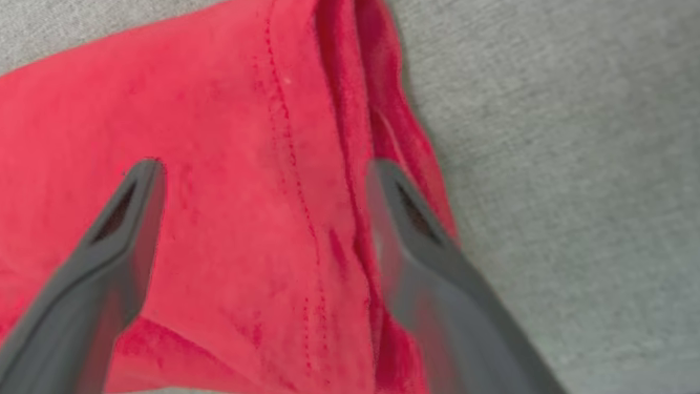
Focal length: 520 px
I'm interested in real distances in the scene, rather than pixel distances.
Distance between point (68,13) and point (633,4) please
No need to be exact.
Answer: 18 centimeters
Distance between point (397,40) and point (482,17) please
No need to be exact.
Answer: 2 centimeters
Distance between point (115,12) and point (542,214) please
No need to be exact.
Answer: 15 centimeters
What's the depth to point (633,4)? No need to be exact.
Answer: 12 centimeters
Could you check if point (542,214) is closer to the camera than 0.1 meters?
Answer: nope
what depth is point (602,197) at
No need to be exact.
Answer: 13 centimeters
